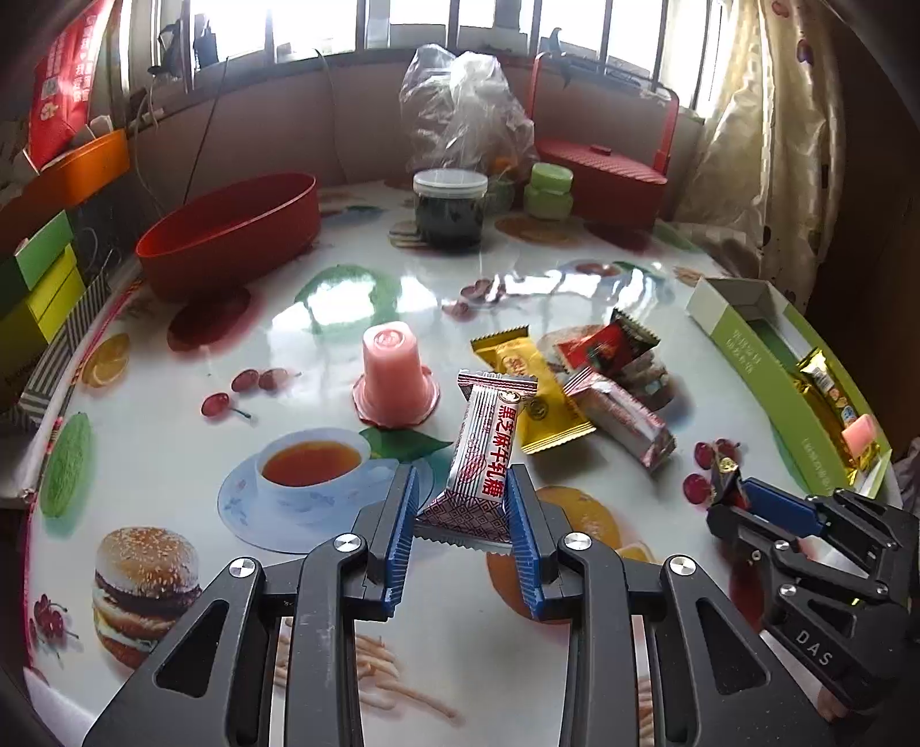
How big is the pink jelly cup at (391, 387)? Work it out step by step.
Actual size ≈ 5.4 cm
Endpoints: (366, 330), (410, 427)
Size in the image = sqrt((410 - 366)^2 + (427 - 330)^2) = 107 px
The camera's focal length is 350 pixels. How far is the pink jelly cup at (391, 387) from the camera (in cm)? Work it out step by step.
Depth = focal length * actual size / size in the image = 350 * 5.4 / 107 = 17.7 cm
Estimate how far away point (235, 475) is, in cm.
15.3
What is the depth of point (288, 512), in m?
0.144
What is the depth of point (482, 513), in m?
0.108
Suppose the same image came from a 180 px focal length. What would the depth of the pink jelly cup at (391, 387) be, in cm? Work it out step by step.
Depth = focal length * actual size / size in the image = 180 * 5.4 / 107 = 9.1 cm
